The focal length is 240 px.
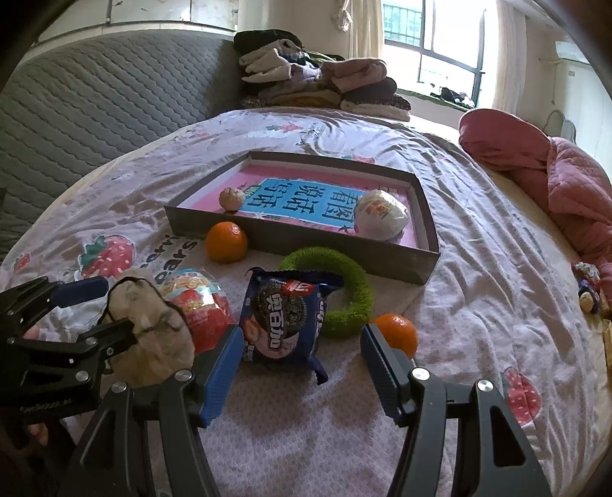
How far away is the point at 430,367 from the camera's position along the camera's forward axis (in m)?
0.14

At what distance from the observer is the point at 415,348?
0.450 ft

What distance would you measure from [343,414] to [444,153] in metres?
0.72

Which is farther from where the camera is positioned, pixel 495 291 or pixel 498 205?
pixel 498 205

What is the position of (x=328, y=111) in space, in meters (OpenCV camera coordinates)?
(0.104, -0.648, 0.816)

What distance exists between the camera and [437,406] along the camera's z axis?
0.06 m

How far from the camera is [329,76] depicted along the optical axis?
0.99 m

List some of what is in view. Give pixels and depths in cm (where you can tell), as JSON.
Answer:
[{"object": "green ring", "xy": [344, 291]}, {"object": "egg-shaped strawberry packet", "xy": [199, 305], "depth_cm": 13.4}, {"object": "grey tray", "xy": [344, 246], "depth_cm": 20.3}, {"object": "blue cookie packet", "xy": [284, 317], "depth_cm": 14.0}, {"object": "pink quilt", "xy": [555, 184]}, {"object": "grey padded headboard", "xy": [95, 96]}]

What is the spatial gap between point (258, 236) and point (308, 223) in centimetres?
6.7

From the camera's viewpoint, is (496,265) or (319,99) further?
(319,99)

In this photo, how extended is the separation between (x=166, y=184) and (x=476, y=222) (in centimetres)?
51.5

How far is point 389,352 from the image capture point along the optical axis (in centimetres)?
8.9

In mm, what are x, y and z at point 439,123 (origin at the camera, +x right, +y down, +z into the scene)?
(1616, -1722, 2064)

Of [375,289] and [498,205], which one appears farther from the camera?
[498,205]

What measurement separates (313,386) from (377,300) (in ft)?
0.29

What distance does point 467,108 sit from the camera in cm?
180.9

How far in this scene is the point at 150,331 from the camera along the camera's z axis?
10.1 centimetres

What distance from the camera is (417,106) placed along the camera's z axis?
2.02m
